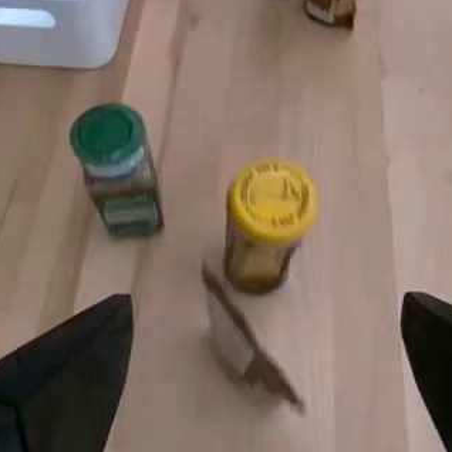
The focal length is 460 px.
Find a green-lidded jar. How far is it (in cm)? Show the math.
Position in the image: (110, 142)
Edge pixels: (86, 180), (152, 163)
Span in pixels = sqrt((152 - 86)**2 + (180 - 163)**2) = 68 px
True span ~ 4.1 cm
Depth = focal length * true span / span in pixels = 460 * 4.1 / 68 = 27.7 cm
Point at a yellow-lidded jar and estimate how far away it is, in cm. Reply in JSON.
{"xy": [273, 189], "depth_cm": 25.1}
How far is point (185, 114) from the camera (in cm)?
40.6
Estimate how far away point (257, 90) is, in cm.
41.8
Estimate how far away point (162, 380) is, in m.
0.312
